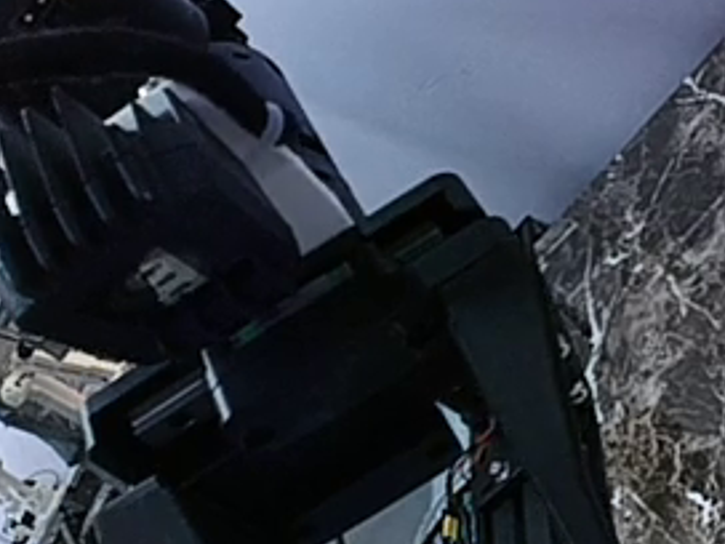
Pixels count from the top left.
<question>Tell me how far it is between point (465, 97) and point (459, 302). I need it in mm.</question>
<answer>590 millimeters</answer>
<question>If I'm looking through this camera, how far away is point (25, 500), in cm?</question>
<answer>391.5 centimeters from the camera.</answer>
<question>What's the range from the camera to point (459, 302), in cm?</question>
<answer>Close to 17.8 centimeters.</answer>
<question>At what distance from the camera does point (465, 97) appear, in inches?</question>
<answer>Roughly 29.3 inches from the viewpoint.</answer>
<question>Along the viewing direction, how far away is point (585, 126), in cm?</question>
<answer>It's 74.2 centimeters away.</answer>
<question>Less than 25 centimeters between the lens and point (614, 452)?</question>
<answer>no</answer>
